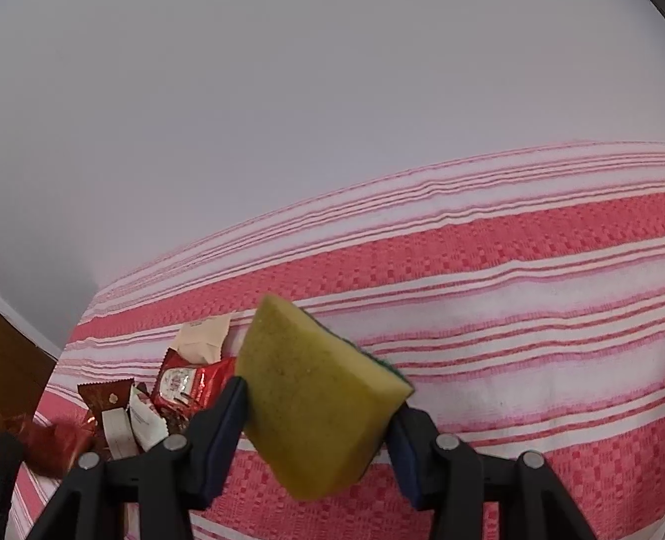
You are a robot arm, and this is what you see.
Based on this photo, what's the distance between the striped cloth at (542,325) and the surface at (201,140)? Answer in cm. Round it. Just the number. -> 36
If I'm looking through this camera, how far away is the striped cloth at (542,325)? Answer in cm. Round it. Just the number. -> 13
What distance is the surface at (222,405) from the camera at? Answer in cm. Round it. Just the number. -> 9
